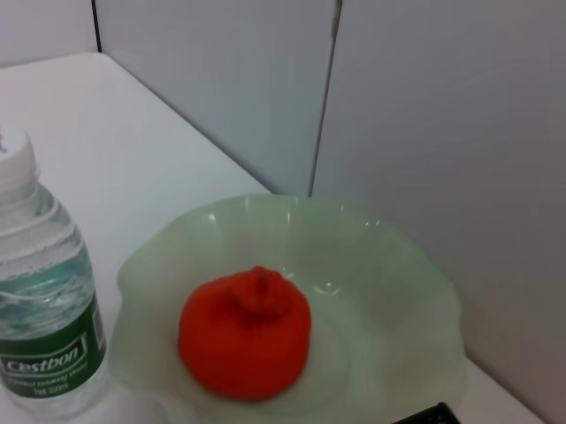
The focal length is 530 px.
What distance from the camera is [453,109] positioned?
32.3 centimetres

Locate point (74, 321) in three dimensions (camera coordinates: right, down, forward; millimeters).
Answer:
(-109, 55, 274)

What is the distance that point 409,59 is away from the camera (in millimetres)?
334

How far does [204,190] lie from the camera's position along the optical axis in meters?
0.496

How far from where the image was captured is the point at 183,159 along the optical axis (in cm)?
52.9

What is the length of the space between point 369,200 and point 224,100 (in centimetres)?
19.2

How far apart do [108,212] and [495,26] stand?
1.081 feet

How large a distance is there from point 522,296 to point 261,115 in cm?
26.2

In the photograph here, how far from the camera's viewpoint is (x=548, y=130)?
28.3 cm

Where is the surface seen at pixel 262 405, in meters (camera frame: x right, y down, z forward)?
(-0.016, 0.118, 0.331)

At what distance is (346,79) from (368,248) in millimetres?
125

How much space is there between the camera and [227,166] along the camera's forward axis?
52.7 cm

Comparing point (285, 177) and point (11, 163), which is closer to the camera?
point (11, 163)

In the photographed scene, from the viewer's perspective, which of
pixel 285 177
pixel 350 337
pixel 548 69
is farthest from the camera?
pixel 285 177

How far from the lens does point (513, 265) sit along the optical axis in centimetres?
33.3

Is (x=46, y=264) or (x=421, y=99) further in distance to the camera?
(x=421, y=99)

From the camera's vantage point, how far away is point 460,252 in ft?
1.186

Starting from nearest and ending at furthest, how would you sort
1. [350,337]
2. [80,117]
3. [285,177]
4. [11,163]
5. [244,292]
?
[11,163] < [244,292] < [350,337] < [285,177] < [80,117]

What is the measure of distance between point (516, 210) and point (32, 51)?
1.919 ft

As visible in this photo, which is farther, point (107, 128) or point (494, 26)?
point (107, 128)

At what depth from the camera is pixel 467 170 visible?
1.089 ft

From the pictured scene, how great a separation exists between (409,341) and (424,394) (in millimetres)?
40

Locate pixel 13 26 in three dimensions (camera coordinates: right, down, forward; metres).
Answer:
(-0.316, -0.214, 0.620)
